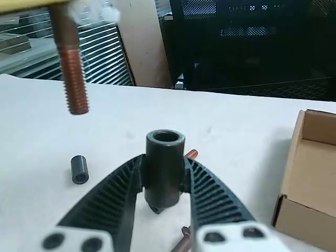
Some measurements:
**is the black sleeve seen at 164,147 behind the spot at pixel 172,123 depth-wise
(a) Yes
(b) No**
b

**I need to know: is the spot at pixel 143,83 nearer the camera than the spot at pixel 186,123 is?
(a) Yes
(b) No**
b

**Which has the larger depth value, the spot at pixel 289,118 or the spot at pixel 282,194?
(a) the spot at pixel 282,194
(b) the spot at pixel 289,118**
b

